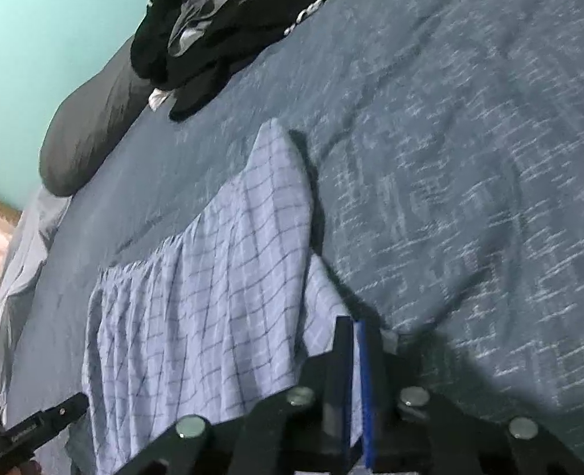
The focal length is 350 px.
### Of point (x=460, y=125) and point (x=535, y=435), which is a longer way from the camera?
point (x=460, y=125)

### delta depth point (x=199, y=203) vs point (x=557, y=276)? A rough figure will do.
about 23 centimetres

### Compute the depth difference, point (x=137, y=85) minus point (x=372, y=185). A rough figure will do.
about 63 centimetres

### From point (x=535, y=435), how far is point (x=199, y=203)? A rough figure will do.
about 32 centimetres

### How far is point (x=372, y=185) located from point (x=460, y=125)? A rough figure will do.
about 6 centimetres

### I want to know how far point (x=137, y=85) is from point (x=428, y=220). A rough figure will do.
about 92 centimetres

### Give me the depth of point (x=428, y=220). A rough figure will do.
about 16 centimetres

